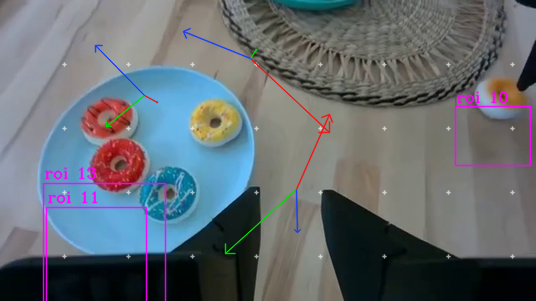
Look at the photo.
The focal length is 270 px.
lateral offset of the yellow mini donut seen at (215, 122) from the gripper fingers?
left: 6.8 centimeters
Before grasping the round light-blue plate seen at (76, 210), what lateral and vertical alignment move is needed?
left: 17.9 centimeters and down: 7.0 centimeters
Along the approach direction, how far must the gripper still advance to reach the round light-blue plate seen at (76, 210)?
10.5 centimeters
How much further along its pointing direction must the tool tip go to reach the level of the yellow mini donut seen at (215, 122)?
17.8 centimeters
